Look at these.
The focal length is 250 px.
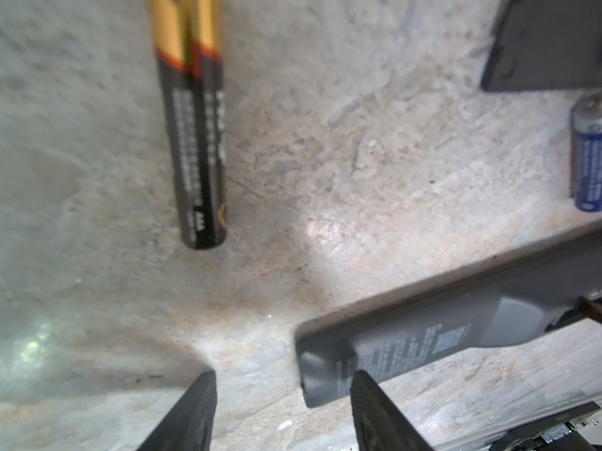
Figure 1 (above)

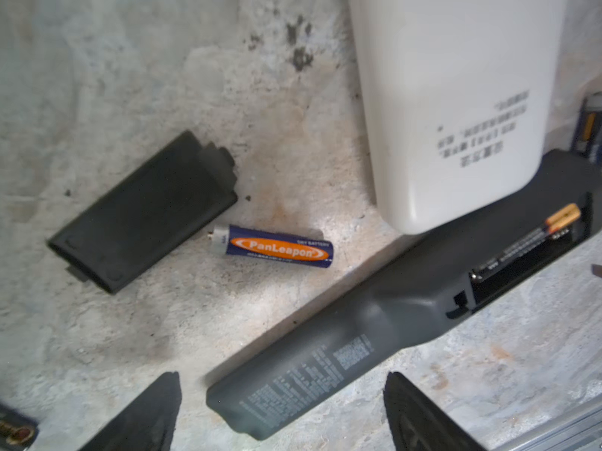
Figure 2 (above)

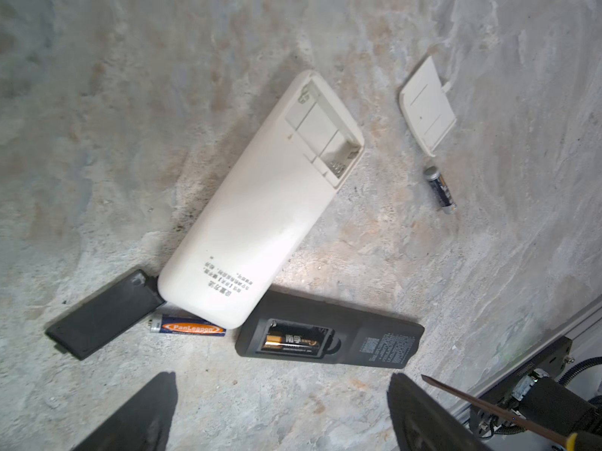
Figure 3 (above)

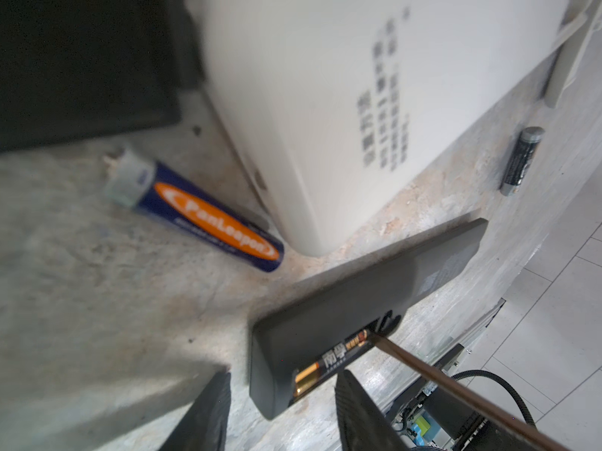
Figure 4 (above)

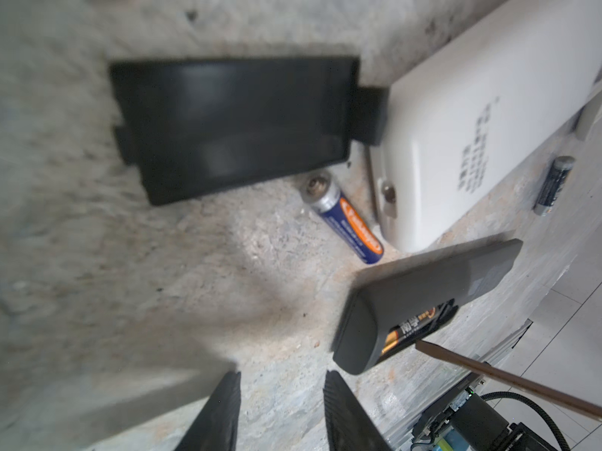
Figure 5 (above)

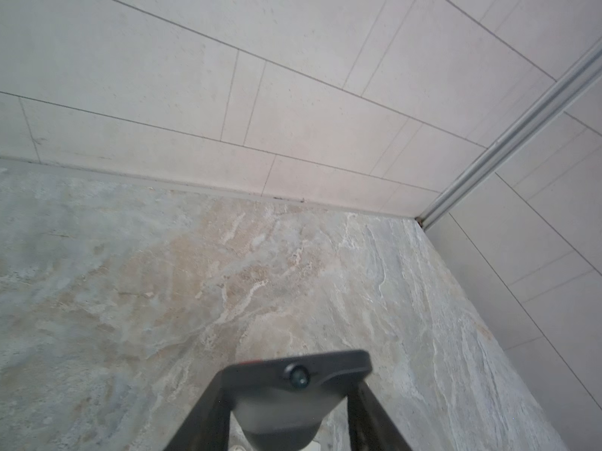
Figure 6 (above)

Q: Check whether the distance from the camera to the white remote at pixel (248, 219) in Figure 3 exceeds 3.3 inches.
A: Yes
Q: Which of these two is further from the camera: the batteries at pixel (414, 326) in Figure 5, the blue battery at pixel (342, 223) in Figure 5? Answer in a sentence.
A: For the batteries at pixel (414, 326) in Figure 5 versus the blue battery at pixel (342, 223) in Figure 5, the deeper object is the batteries.
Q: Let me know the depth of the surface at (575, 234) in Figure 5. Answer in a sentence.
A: The distance from the camera to the surface at (575, 234) in Figure 5 is 14.7 inches.
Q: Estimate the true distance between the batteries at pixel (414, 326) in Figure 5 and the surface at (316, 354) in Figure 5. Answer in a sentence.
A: As the crow flies, the batteries at pixel (414, 326) in Figure 5 to the surface at (316, 354) in Figure 5 is 1.9 inches.
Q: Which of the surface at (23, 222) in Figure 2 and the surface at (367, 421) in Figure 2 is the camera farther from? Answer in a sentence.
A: Comparing how far the surface at (23, 222) in Figure 2 and the surface at (367, 421) in Figure 2 are from the camera, the farther is the surface at (367, 421) in Figure 2.
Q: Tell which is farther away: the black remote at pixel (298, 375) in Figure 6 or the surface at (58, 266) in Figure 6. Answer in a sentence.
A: Of the black remote at pixel (298, 375) in Figure 6 and the surface at (58, 266) in Figure 6, the one farther from the camera is the surface at (58, 266) in Figure 6.
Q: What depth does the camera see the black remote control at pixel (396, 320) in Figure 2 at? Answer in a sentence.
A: The black remote control at pixel (396, 320) in Figure 2 lies at roughly 4.1 inches from the camera.
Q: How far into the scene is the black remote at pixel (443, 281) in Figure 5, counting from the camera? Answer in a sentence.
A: In camera coordinates, the black remote at pixel (443, 281) in Figure 5 has a depth of 5.3 inches.
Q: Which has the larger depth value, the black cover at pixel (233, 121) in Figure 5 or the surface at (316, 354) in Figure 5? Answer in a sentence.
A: When the black cover at pixel (233, 121) in Figure 5 and the surface at (316, 354) in Figure 5 are compared by camera distance, the farther is the surface at (316, 354) in Figure 5.
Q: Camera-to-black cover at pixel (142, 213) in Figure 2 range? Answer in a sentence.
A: Measured from the camera, the black cover at pixel (142, 213) in Figure 2 is 2.9 inches away.
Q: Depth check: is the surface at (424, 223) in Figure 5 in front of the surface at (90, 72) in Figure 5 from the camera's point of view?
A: No
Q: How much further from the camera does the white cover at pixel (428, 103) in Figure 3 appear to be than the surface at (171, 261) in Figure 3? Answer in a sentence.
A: Depth-wise, the white cover at pixel (428, 103) in Figure 3 exceeds the surface at (171, 261) in Figure 3 by 2.2 inches.
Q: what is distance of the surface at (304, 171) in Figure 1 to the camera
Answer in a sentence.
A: As far as I can tell, the surface at (304, 171) in Figure 1 is 2.4 inches from the camera.
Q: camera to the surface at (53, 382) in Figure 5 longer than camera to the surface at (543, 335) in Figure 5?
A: No
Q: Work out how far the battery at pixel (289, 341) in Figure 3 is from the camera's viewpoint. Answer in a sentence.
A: Seen from the camera, the battery at pixel (289, 341) in Figure 3 lies at a depth of 6.5 inches.
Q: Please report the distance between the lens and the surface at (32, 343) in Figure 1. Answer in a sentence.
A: The surface at (32, 343) in Figure 1 has a depth from the camera of 2.3 inches.
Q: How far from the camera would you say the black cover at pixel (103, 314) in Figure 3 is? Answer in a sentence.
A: From the lens, the black cover at pixel (103, 314) in Figure 3 is about 4.9 inches away.
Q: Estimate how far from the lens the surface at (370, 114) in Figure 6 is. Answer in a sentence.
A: In camera coordinates, the surface at (370, 114) in Figure 6 has a depth of 17.7 inches.
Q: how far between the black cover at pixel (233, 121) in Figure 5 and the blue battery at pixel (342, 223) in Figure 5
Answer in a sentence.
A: Measured point to point, the black cover at pixel (233, 121) in Figure 5 and the blue battery at pixel (342, 223) in Figure 5 are 1.6 inches apart.
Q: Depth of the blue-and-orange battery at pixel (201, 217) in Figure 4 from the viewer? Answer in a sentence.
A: The range from the camera to the blue-and-orange battery at pixel (201, 217) in Figure 4 is 1.9 inches.
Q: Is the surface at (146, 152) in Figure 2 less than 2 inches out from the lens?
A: No
